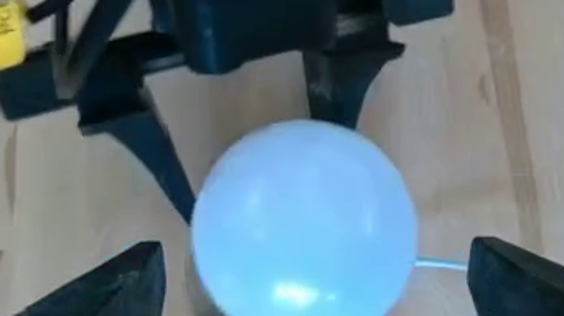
3D distance between the surface at column 263, row 204 and the surface at column 20, row 152 ... 21 centimetres
direct distance the bulb seen at column 304, row 231–the surface at column 423, row 308 ... 17 centimetres
which farther the surface at column 368, row 119 or the bulb seen at column 304, row 231 ... the surface at column 368, row 119
